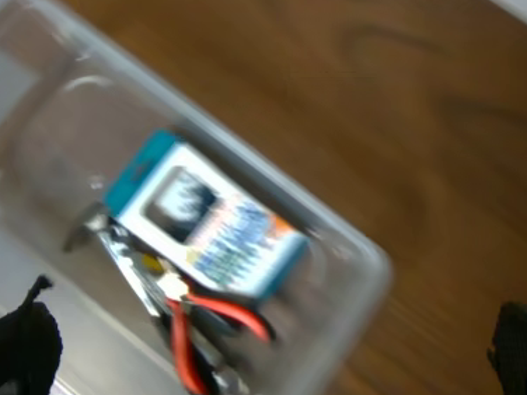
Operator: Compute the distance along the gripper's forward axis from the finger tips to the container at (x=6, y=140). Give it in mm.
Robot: approx. 299 millimetres
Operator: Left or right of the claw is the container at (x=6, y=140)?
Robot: left
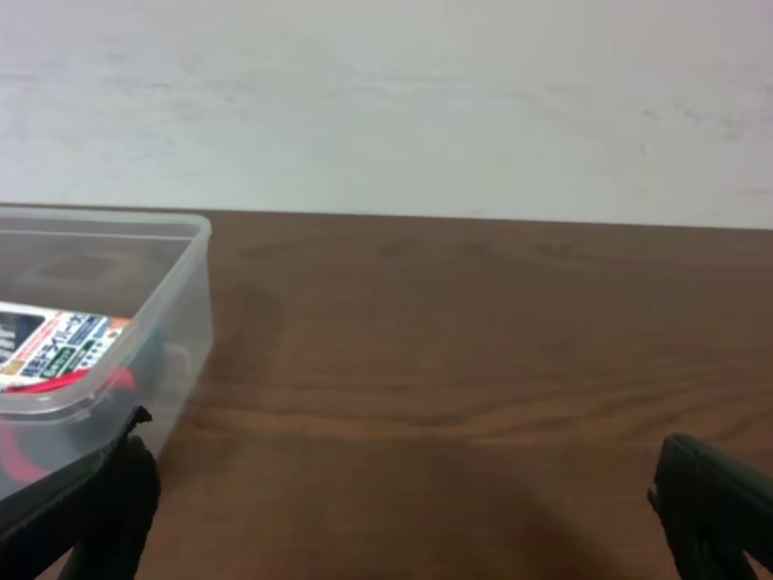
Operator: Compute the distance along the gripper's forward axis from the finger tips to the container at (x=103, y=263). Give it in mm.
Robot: approx. 269 millimetres
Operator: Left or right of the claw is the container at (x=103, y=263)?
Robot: left
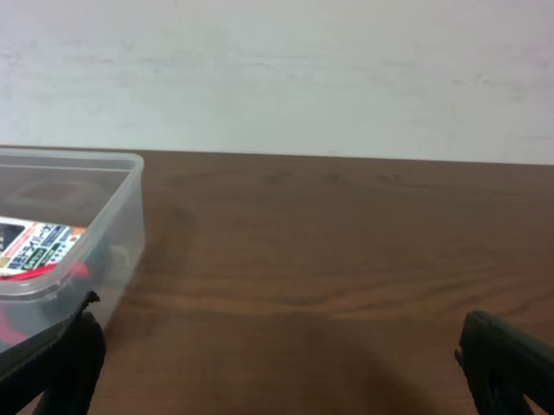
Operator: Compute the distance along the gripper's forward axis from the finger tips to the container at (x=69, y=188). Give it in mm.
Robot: approx. 271 millimetres
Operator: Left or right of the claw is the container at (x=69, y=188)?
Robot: left
